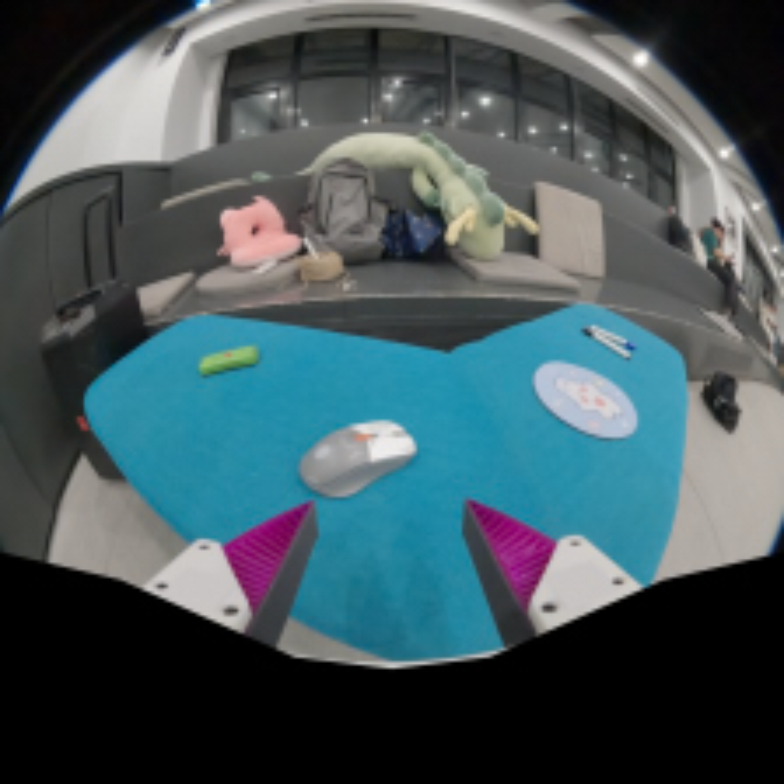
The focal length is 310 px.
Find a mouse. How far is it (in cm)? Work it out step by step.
Location: (358, 456)
Edge pixels: (339, 428), (371, 482)
Size in the image = √((371 - 339)² + (482 - 428)²) = 63 px
Real size ≈ 6.6 cm
Depth = focal length × real size / size in the image = 310 × 6.6 / 63 = 32.5 cm
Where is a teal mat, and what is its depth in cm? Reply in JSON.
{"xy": [421, 386], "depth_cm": 45.5}
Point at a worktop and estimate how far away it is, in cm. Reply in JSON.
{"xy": [201, 491], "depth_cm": 28.2}
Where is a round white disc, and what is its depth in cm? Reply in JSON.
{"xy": [586, 397], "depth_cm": 42.8}
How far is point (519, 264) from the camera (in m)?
1.118
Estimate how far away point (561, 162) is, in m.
1.417
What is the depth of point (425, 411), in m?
0.407
